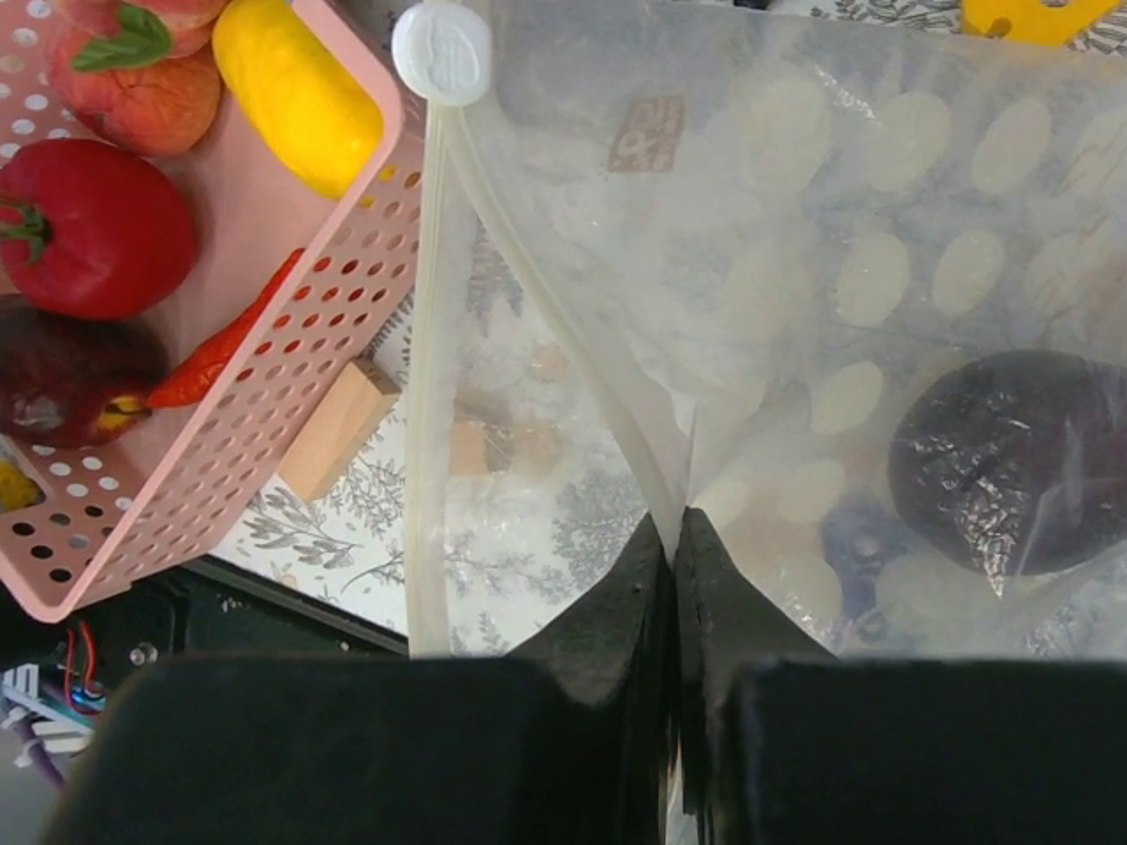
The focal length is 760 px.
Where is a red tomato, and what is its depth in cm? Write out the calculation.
Pixel: (94, 220)
Edges: (91, 141), (91, 319)
Size in the image = 319 - 141 = 178 px
True size ≈ 8.1 cm
Depth = focal length · true size / size in the image = 760 · 8.1 / 178 = 34.6 cm
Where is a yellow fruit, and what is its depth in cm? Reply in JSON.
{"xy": [312, 113], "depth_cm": 29.6}
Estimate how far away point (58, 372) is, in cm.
35.4
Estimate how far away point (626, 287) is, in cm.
31.8
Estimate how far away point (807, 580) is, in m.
0.313
